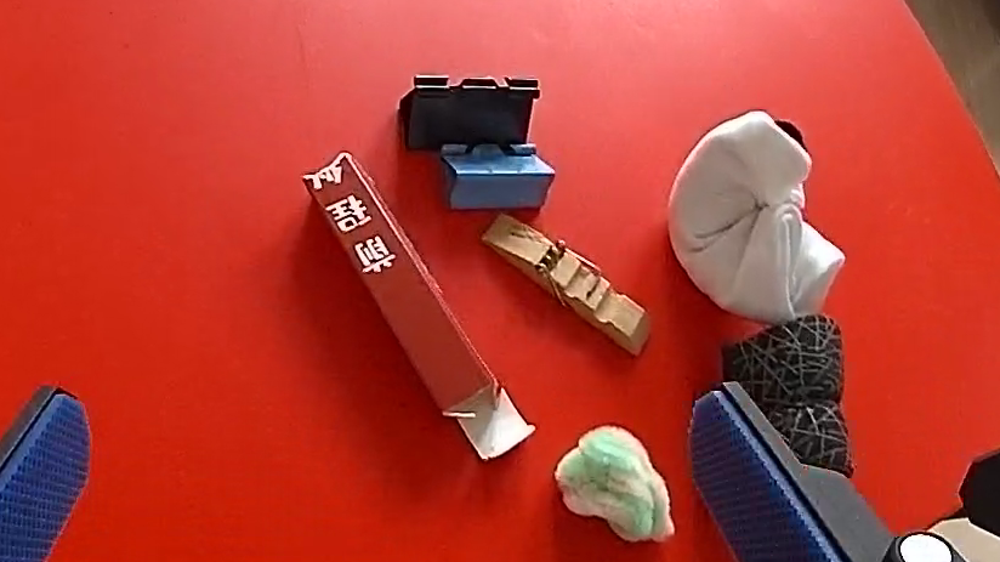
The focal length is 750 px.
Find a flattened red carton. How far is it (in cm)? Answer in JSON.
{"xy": [405, 301], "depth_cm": 19.4}
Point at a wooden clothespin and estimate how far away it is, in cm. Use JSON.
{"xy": [563, 285], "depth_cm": 21.4}
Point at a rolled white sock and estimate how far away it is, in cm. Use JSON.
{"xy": [745, 228], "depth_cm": 21.2}
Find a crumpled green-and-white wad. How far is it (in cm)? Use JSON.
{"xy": [614, 483], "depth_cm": 17.4}
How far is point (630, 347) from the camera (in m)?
0.212
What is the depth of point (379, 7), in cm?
26.6
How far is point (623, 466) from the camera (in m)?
0.176
